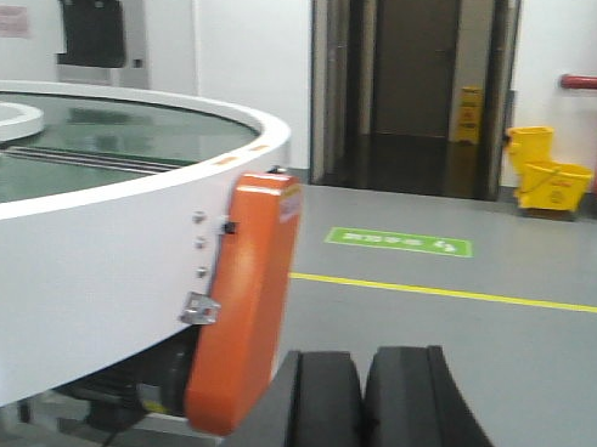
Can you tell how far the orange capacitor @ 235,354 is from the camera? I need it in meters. 0.899m
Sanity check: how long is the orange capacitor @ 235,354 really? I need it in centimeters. 40.6cm
